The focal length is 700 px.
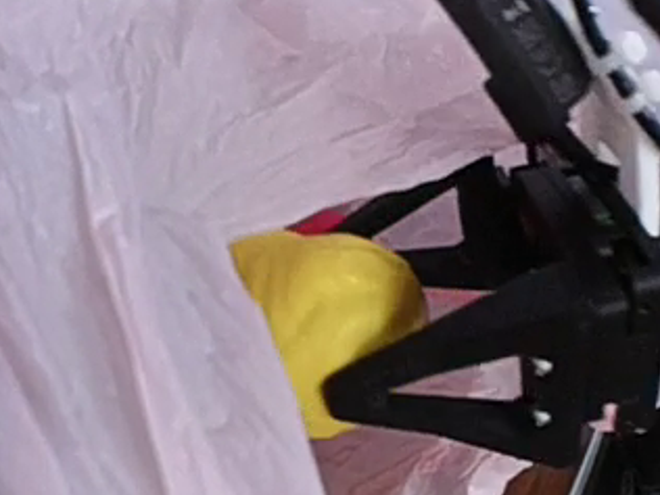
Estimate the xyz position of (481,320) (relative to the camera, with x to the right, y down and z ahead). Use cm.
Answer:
(4.0, 1.9, 18.4)

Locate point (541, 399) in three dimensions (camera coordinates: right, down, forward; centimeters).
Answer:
(6.1, 4.2, 19.0)

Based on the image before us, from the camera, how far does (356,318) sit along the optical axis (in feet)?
0.664

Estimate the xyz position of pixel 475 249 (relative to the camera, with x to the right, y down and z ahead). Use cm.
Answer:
(5.3, 0.0, 25.5)

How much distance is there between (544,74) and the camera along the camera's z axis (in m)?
0.172

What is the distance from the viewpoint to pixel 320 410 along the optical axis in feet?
0.675

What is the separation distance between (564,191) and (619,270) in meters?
0.034

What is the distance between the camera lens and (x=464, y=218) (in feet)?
0.830

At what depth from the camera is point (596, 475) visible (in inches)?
19.53

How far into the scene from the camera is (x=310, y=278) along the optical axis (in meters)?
0.200

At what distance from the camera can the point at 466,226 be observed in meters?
0.253

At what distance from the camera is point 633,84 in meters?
0.167

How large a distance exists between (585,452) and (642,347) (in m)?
0.381

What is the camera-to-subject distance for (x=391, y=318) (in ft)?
0.685
